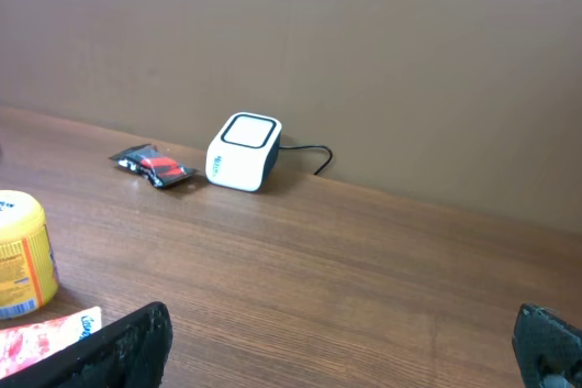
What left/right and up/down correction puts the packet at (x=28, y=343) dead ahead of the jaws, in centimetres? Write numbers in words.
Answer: Left: twenty-one centimetres, then down: twelve centimetres
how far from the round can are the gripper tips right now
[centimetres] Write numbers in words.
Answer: Thirty centimetres
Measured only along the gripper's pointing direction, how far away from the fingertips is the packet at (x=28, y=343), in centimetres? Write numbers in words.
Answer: Ten centimetres
